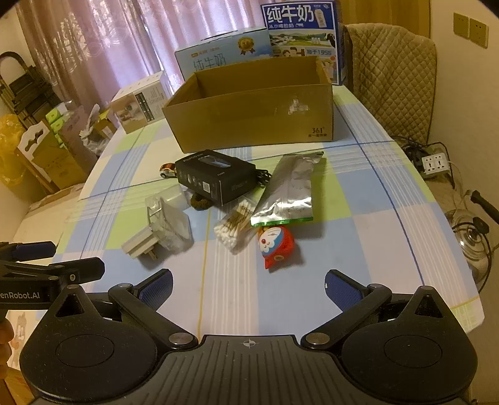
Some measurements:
- nearest to cam (the black product box @ (218, 175)|the power strip): the black product box
- closer to viewer the red Doraemon toy vs the open brown cardboard box @ (256, 121): the red Doraemon toy
- breadth of the red Doraemon toy: 0.042 m
- nearer of the white charger and the padded chair: the white charger
- the silver foil pouch depth: 0.301 m
